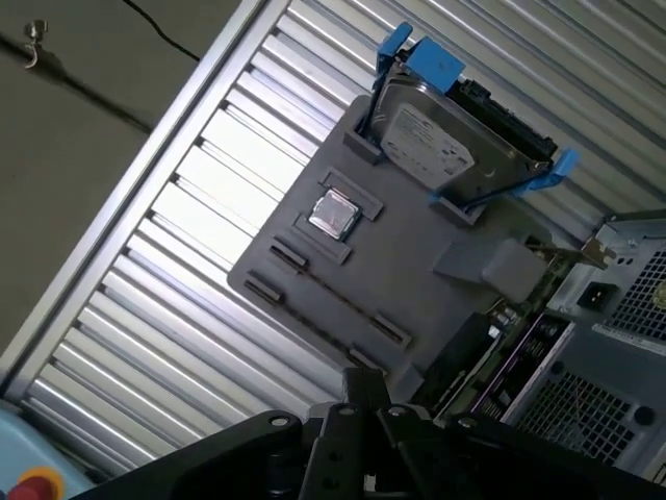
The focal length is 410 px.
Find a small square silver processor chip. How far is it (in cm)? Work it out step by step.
Position in the image: (334, 214)
Opposite edges: (317, 202), (351, 225)
Apparent size = √((351 - 317)² + (225 - 202)²) = 41 px
Actual size ≈ 3.5 cm
Depth = focal length · actual size / apparent size = 410 · 3.5 / 41 = 35.0 cm
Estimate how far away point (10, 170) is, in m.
1.15
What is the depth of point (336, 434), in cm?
10.0
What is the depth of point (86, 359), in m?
0.37
